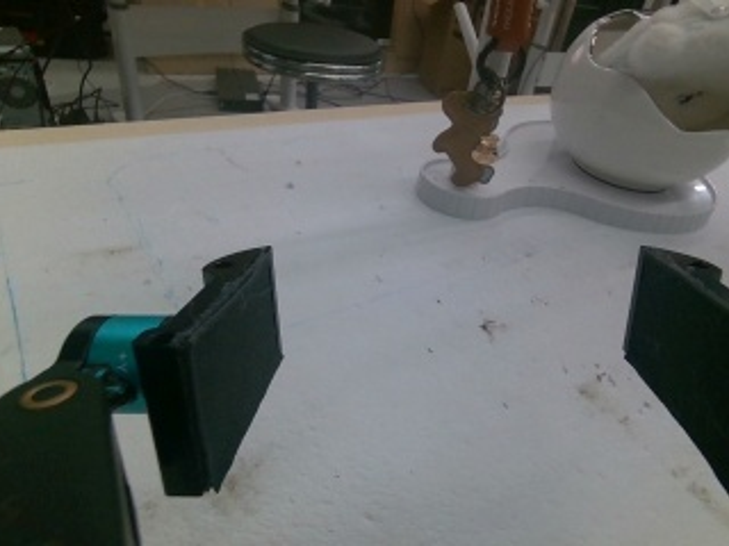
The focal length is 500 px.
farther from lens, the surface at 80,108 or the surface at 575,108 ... the surface at 80,108
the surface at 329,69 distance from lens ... 1034 mm
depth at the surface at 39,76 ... 1395 mm
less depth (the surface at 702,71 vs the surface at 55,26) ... the surface at 702,71
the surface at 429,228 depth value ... 291 mm
